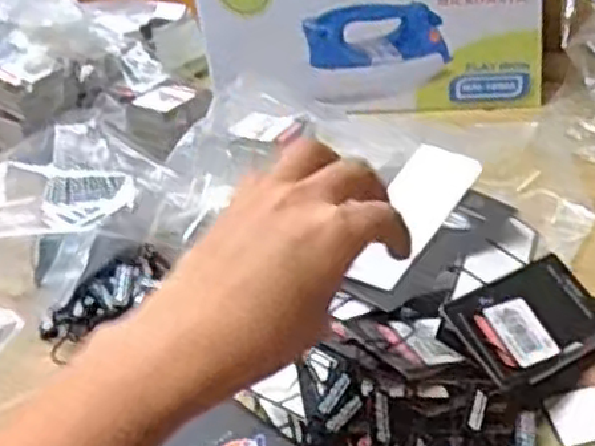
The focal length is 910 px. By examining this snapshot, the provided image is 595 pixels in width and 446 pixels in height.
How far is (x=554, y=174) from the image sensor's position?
60.2 centimetres

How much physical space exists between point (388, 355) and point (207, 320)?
11.7 cm

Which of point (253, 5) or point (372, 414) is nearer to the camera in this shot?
point (372, 414)

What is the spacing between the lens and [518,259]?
1.571ft

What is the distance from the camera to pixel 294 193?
0.341 meters

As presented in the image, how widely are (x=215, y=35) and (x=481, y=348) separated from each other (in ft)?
1.340

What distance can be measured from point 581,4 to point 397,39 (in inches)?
5.83

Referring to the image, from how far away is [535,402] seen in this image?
42.7cm

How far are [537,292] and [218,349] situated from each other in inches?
8.51

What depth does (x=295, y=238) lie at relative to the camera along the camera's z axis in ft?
1.070

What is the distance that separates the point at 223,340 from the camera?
311 mm

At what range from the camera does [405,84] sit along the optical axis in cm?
73.7

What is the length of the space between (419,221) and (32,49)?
0.344 m

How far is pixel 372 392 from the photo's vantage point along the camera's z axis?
39.3 cm

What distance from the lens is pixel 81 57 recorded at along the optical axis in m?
0.703

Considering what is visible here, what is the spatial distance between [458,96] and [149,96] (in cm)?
24.3

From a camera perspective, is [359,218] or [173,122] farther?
[173,122]

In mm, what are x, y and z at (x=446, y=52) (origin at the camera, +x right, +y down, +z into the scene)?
(119, -136, 715)

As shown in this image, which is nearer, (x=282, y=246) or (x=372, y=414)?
(x=282, y=246)

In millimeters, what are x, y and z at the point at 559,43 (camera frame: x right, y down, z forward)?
(208, -143, 701)

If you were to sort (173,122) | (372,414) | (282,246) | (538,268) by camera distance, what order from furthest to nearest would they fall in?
(173,122) → (538,268) → (372,414) → (282,246)

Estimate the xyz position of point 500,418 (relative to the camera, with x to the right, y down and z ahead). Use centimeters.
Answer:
(9.1, 8.8, 40.1)

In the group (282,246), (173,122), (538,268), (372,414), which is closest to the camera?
(282,246)
